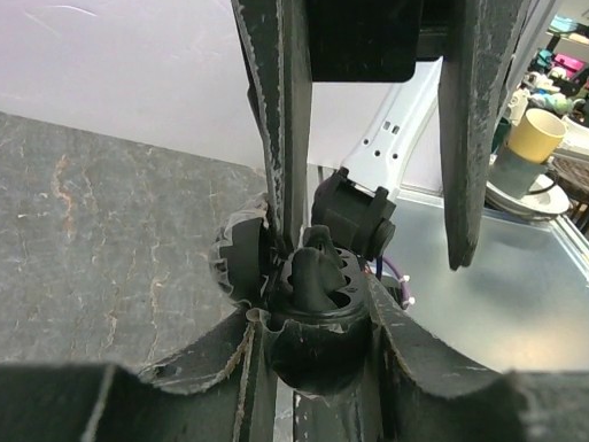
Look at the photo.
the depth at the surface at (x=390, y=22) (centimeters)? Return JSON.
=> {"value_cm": 14.9}
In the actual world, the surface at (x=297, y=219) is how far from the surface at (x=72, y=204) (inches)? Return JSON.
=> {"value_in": 20.7}
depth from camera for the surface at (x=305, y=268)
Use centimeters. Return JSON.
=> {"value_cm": 11.1}
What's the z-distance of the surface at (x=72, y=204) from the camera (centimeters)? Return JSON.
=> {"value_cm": 57.4}
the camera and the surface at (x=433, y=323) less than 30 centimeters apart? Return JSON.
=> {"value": false}
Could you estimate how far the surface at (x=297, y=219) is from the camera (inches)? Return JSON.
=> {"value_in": 4.9}
